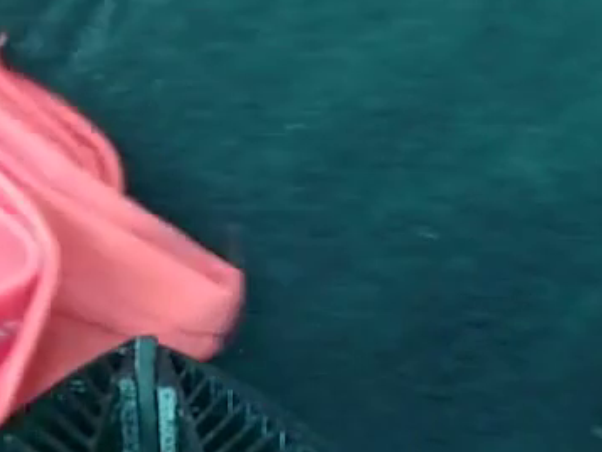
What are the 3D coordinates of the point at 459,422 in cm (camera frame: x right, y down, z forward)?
(3.7, 4.6, 18.3)

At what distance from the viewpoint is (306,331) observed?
0.553 ft

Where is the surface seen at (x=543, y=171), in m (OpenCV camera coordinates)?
(0.048, -0.011, 0.161)

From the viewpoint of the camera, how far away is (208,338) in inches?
5.75

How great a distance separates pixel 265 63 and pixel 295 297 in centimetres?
5.0

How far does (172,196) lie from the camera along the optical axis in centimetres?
15.3

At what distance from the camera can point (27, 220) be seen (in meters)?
0.13

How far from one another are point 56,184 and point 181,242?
0.080 feet

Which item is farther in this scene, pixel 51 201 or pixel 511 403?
pixel 511 403

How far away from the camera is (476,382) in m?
0.18

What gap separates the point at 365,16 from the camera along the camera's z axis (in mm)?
144

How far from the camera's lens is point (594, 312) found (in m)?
0.17

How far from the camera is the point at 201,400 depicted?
4.48 inches

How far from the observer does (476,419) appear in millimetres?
183

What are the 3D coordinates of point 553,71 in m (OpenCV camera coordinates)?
(0.047, -0.029, 0.153)

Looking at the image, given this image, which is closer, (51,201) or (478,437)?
(51,201)

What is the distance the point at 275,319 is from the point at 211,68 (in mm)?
56

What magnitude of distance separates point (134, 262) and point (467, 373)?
8.4 centimetres

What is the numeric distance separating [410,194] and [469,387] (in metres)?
0.05

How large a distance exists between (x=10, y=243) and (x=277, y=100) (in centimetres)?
5.7
